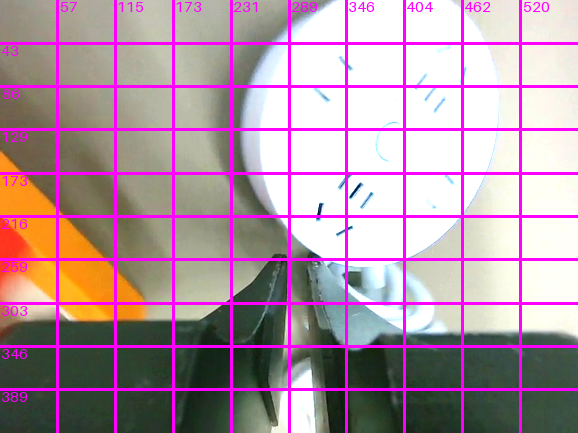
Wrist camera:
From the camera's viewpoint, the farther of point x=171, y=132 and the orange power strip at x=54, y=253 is point x=171, y=132.
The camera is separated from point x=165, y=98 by 12.1cm.
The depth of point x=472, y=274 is 21.3cm.
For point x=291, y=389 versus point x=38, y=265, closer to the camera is point x=38, y=265.
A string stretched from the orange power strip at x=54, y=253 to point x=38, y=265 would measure 0.5cm.
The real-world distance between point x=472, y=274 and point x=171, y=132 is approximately 18.7cm.
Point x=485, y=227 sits 20.2cm from the camera.
